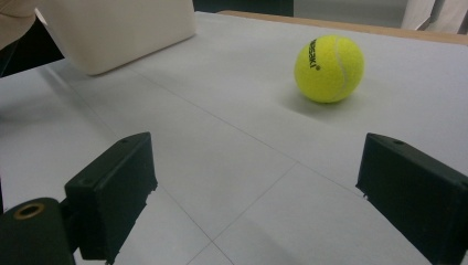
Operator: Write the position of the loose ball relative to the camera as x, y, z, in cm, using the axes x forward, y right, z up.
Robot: (21.6, 8.7, 5.7)
